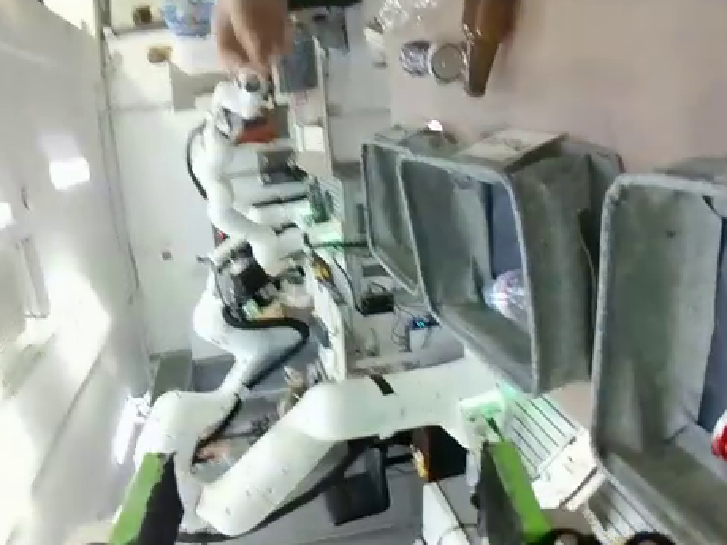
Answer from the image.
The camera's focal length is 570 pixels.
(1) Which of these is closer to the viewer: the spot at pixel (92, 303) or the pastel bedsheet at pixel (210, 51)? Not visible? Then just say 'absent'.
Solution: absent
(2) Less than 6 m from the camera: is that where the spot at pixel (346, 10) is? (Y/N)
Solution: Y
(3) Locate any basket and estimate the distance from the camera (meters). Not visible? Then just say 'absent'.
Solution: (651, 316), 0.39 m
(4) Give me the depth of the spot at pixel (106, 373).
Solution: about 4.11 m
